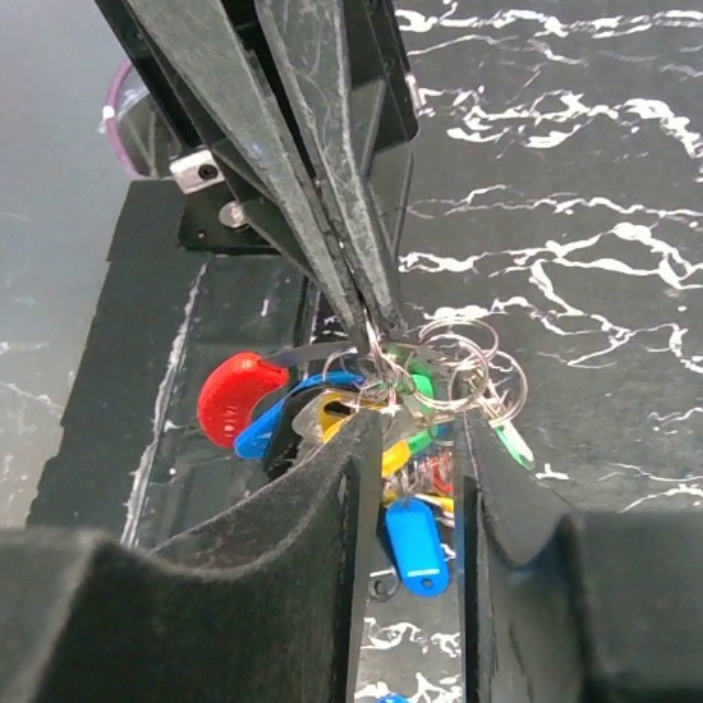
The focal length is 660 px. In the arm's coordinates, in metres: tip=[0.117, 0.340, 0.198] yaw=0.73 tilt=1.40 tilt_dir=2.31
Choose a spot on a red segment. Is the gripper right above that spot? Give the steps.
Red segment: at (247, 376)
Spot straight below the gripper: (442, 575)
Error right in the image: about -0.055 m
Error up in the image: about 0.033 m
Image right, in the arm's axes = (cos(yaw), sin(yaw)) = (cos(0.73), sin(0.73)) = (0.745, 0.667)
Image up, in the arm's axes = (-sin(yaw), cos(yaw)) = (-0.667, 0.745)
Move = error right * image right + error up * image up = -0.055 * (0.745, 0.667) + 0.033 * (-0.667, 0.745) = (-0.063, -0.012) m
New position = tip + move = (0.117, 0.340) + (-0.063, -0.012) = (0.054, 0.328) m
Distance to move = sqrt((-0.063)^2 + (-0.012)^2) = 0.064 m
Lined up (within 0.02 m)? 0.064 >= 0.02, so no
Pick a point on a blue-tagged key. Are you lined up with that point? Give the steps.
Blue-tagged key: at (408, 516)
Spot straight below the gripper: (442, 575)
Error right in the image: about -0.015 m
Error up in the image: about 0.023 m
Image right, in the arm's axes = (cos(yaw), sin(yaw)) = (cos(0.73), sin(0.73)) = (0.745, 0.667)
Image up, in the arm's axes = (-sin(yaw), cos(yaw)) = (-0.667, 0.745)
Move = error right * image right + error up * image up = -0.015 * (0.745, 0.667) + 0.023 * (-0.667, 0.745) = (-0.027, 0.007) m
New position = tip + move = (0.117, 0.340) + (-0.027, 0.007) = (0.090, 0.347) m
Distance to move = sqrt((-0.027)^2 + 0.007^2) = 0.028 m
Lined up (within 0.02 m)? 0.028 >= 0.02, so no
